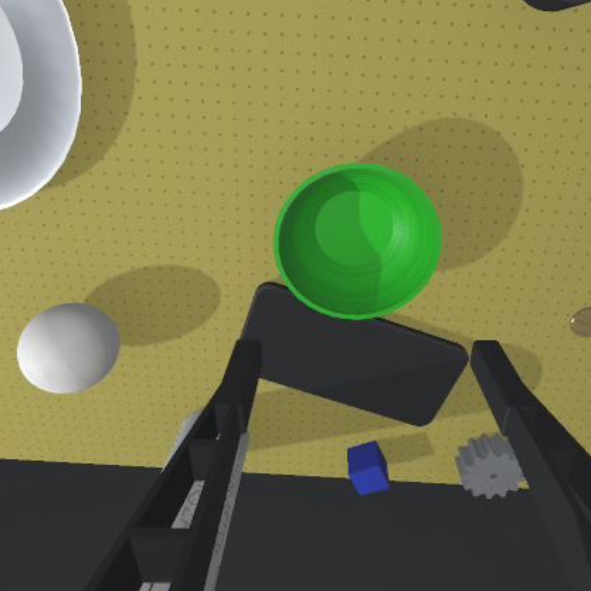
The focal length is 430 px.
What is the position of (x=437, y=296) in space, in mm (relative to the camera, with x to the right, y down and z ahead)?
(95, 0, 282)

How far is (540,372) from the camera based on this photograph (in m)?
0.303

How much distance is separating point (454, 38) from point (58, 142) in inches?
8.73

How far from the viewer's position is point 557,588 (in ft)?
1.873

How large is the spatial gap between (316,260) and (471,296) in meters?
0.107

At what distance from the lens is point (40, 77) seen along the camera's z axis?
9.04 inches

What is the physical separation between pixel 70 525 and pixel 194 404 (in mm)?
457

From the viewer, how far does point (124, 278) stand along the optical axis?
0.295 metres

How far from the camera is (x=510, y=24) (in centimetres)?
20.4

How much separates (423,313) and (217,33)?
8.28 inches

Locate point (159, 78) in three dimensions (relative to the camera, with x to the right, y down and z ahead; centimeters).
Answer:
(-7.5, -12.1, 23.3)

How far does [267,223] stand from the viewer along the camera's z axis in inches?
10.55

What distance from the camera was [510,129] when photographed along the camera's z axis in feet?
0.750

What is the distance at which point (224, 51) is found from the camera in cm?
22.4
